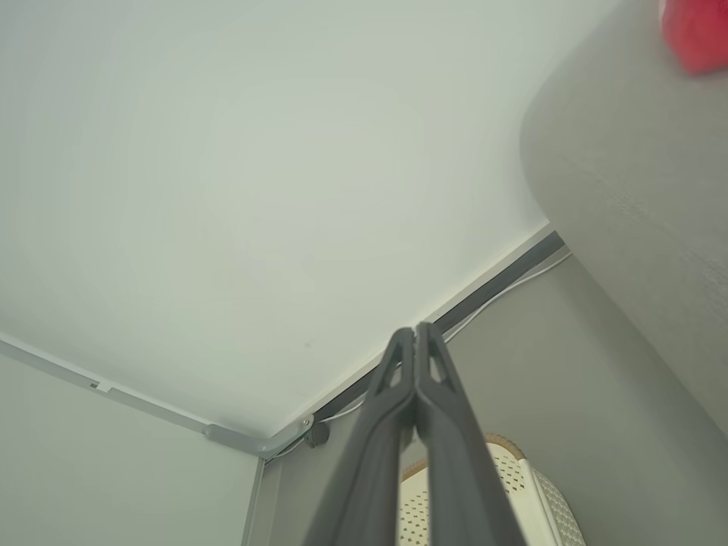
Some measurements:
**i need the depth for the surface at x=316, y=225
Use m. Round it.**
The depth is 0.72 meters.

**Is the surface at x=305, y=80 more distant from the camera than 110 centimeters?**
no

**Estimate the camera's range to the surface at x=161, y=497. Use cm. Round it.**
It's roughly 83 centimeters from the lens.

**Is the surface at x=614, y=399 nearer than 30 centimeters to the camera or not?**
no

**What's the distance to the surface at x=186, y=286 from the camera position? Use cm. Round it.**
The surface at x=186, y=286 sits about 79 centimeters away.

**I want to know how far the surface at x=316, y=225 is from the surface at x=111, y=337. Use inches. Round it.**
Around 21 inches, point to point.

